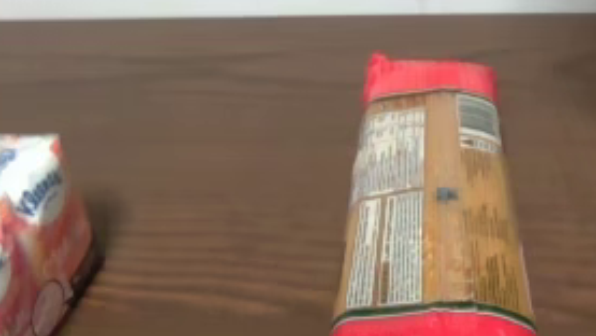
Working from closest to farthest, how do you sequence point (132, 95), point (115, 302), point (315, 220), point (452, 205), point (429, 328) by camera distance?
point (429, 328), point (452, 205), point (115, 302), point (315, 220), point (132, 95)

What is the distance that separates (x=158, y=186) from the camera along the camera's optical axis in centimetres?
43.9

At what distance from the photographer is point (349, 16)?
62.3 cm

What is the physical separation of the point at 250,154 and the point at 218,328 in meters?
0.148

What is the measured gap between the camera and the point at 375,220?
0.336m

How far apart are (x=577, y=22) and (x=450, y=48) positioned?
11.9cm

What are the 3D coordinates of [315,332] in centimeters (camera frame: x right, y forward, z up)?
(0.9, 32.1, -7.5)

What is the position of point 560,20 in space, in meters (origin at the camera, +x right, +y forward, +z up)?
(0.223, 0.567, 0.126)

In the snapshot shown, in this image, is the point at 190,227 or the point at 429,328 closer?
the point at 429,328

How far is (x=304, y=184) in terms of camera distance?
420mm

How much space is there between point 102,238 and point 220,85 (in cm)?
17.8

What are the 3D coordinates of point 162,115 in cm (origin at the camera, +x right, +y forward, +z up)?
(-9.2, 51.1, 3.7)

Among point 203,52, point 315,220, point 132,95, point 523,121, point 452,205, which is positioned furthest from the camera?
point 203,52

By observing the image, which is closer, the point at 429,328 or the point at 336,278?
the point at 429,328

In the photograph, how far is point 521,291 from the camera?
0.294 metres

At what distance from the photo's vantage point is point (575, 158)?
1.323 feet

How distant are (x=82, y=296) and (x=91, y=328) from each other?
0.025m

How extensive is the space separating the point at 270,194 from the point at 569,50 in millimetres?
271

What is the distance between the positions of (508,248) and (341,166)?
142 millimetres

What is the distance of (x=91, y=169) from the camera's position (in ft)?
1.527

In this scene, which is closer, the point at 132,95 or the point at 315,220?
the point at 315,220

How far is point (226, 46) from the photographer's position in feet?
1.962

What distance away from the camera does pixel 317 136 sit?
0.463m
